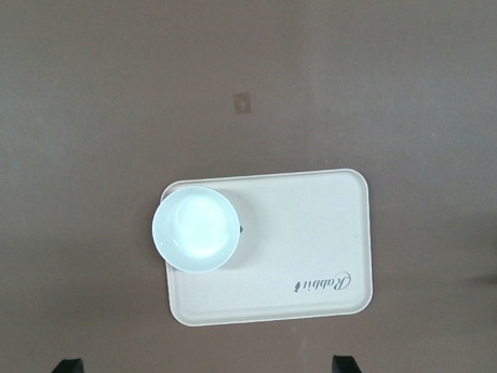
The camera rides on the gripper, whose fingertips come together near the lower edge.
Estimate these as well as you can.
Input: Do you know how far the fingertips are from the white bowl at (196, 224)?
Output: 17.4 inches in a straight line.
